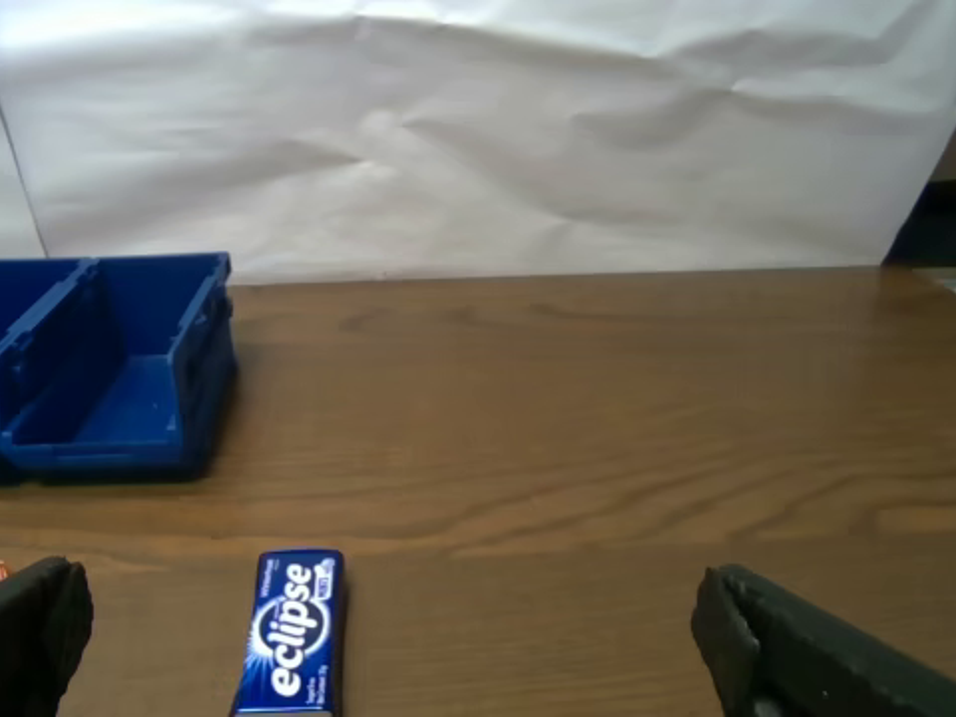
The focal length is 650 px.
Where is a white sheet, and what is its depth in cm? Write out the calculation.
Position in the image: (443, 120)
Edges: (20, 142), (947, 142)
Span in the image = 947 - 20 = 927 px
Actual span ≈ 80.5 cm
Distance from the camera = focal length · actual span / span in the image = 650 · 80.5 / 927 = 56.4 cm
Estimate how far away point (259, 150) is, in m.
0.557
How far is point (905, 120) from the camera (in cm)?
56.6
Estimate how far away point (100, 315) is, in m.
0.451
